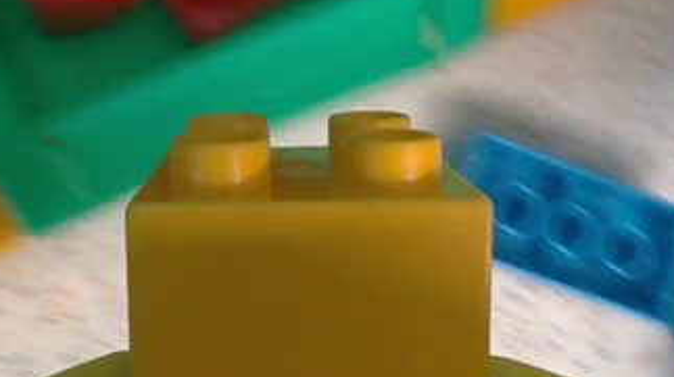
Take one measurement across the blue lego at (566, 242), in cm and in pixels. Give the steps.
Physical size ≈ 2.9 cm
Edges: (553, 279), (592, 176)
Size in pixels = √((592 - 553)² + (279 - 176)²) = 110 px
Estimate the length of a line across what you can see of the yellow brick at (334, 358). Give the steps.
Physical size ≈ 3.2 cm
Edges: (132, 358), (487, 358)
Size in pixels = 487 - 132 = 355 px
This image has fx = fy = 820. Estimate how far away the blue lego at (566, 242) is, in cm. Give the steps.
Depth = focal length · physical size / size in pixels = 820 · 2.9 / 110 = 21.6 cm
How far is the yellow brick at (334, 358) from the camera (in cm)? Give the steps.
Depth = focal length · physical size / size in pixels = 820 · 3.2 / 355 = 7.4 cm
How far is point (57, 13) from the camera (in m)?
0.191
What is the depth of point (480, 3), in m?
0.194
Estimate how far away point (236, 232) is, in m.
0.070
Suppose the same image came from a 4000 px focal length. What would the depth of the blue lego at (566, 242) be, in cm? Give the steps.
Depth = focal length · physical size / size in pixels = 4000 · 2.9 / 110 = 105.5 cm
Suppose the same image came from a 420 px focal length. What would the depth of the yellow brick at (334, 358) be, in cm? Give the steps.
Depth = focal length · physical size / size in pixels = 420 · 3.2 / 355 = 3.8 cm
